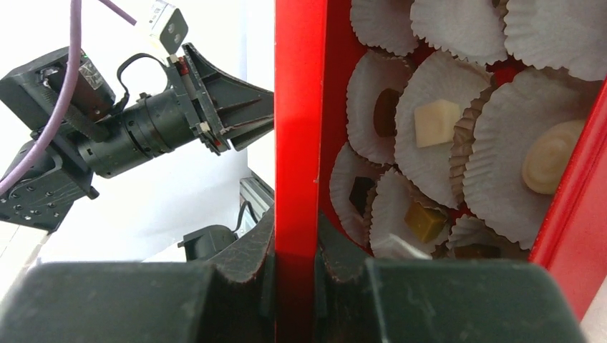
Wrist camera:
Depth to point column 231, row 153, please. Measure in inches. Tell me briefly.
The depth of point column 231, row 153 is 28.2 inches.

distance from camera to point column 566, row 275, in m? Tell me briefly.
From where the picture was taken, point column 566, row 275 is about 0.125 meters away.

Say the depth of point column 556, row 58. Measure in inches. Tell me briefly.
Point column 556, row 58 is at a depth of 5.8 inches.

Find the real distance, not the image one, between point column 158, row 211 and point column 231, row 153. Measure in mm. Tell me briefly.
The Euclidean distance from point column 158, row 211 to point column 231, row 153 measures 207 millimeters.

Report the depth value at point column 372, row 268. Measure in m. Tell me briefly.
Relative to the camera, point column 372, row 268 sits at a depth of 0.038 meters.

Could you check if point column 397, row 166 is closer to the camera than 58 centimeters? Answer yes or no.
Yes

